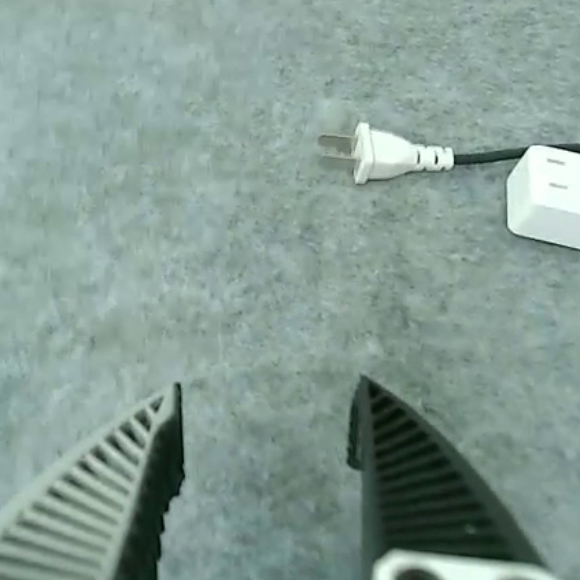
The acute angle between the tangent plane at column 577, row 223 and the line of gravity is 3 deg.
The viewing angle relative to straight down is 35 deg.
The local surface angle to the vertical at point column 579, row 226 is 2 deg.
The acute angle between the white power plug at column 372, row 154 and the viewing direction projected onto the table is 86 deg.
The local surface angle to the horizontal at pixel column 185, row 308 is 0 deg.
